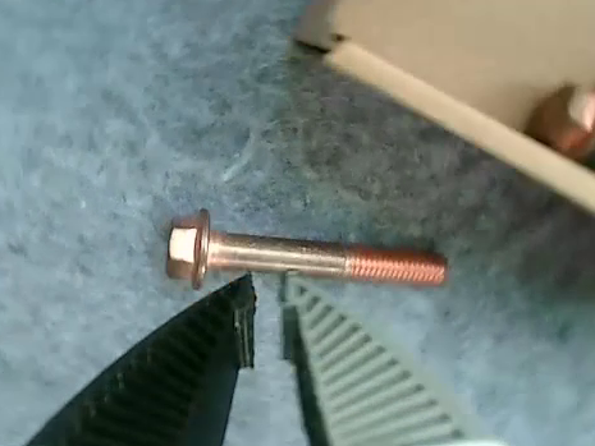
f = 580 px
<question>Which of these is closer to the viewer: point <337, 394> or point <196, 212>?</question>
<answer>point <337, 394></answer>
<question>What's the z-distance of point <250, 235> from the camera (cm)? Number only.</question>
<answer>15.8</answer>
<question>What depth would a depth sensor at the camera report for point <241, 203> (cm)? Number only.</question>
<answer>15.6</answer>
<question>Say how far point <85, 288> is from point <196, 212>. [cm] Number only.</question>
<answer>3.7</answer>
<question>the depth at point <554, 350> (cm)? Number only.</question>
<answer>18.2</answer>
